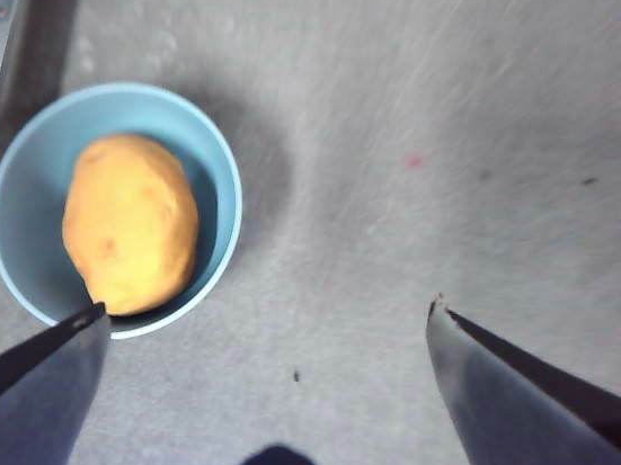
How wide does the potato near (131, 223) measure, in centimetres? 6.6 centimetres
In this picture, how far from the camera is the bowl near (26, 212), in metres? 0.261 metres
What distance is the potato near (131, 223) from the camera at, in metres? 0.234 metres
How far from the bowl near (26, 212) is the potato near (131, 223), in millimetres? 66 millimetres
